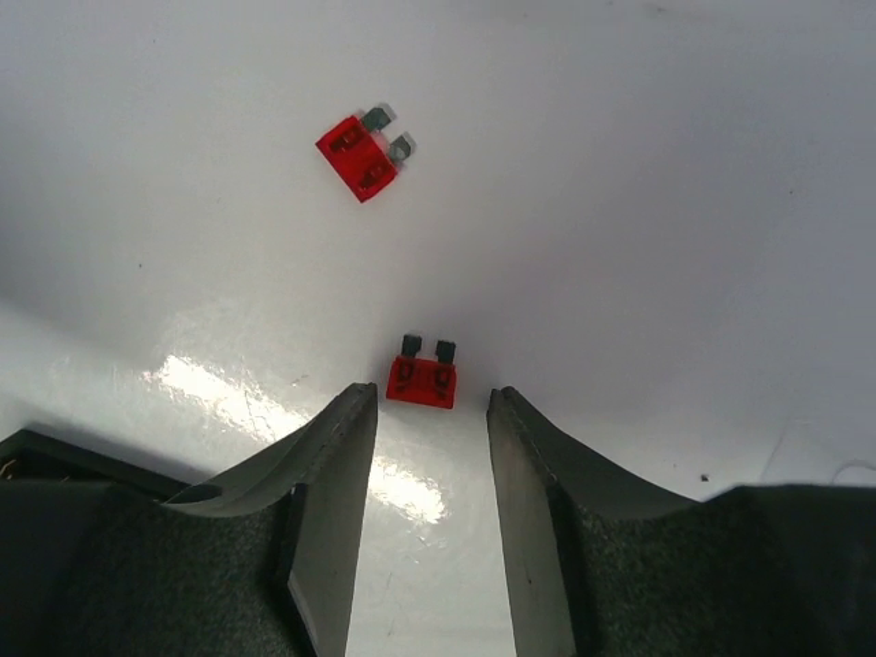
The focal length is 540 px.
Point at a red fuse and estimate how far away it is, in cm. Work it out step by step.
Location: (351, 147)
Opposite edges: (344, 119), (391, 179)
Size in pixels = sqrt((391 - 344)**2 + (179 - 119)**2) = 76 px
Real size ~ 1.9 cm
Distance = focal length * real size / size in pixels = 540 * 1.9 / 76 = 13.5 cm
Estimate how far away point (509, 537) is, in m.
0.111
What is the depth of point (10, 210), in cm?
14.6
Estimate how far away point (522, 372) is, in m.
0.151
